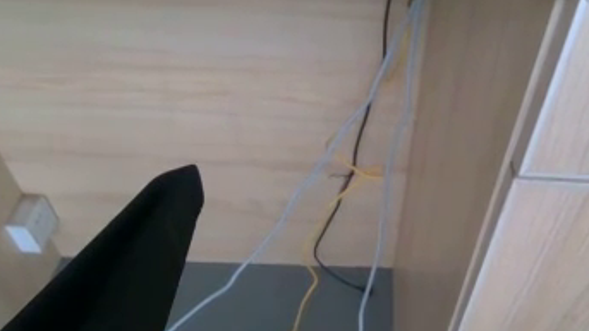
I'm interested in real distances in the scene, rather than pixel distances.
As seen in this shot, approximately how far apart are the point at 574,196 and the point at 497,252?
0.07 m

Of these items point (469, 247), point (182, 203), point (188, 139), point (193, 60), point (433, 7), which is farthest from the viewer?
point (188, 139)

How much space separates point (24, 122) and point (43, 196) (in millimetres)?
188

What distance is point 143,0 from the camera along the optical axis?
88.9 cm

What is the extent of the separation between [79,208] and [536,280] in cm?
100.7

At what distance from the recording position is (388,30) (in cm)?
83.5

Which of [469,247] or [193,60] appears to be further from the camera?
[193,60]

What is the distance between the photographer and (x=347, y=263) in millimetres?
1252

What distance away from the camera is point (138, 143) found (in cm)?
108.4

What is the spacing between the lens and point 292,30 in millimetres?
879

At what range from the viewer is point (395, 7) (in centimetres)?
81.1

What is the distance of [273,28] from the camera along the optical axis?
0.88 metres

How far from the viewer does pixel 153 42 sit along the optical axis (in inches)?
36.74

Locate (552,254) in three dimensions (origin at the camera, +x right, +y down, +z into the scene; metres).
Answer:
(0.188, 0.065, 0.399)

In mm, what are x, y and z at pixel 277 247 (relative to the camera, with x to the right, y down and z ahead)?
(-30, 178, 1244)

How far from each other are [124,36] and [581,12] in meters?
0.78

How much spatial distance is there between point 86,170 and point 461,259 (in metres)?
0.86

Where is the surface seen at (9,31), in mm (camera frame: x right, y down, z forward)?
(-412, -194, 960)

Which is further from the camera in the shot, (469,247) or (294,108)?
(294,108)

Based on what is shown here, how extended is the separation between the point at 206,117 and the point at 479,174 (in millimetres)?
668

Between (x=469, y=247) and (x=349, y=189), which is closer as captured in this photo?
(x=469, y=247)

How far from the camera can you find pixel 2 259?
114.4cm

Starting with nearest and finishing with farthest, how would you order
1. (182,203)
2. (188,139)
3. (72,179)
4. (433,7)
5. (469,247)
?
(182,203), (469,247), (433,7), (188,139), (72,179)
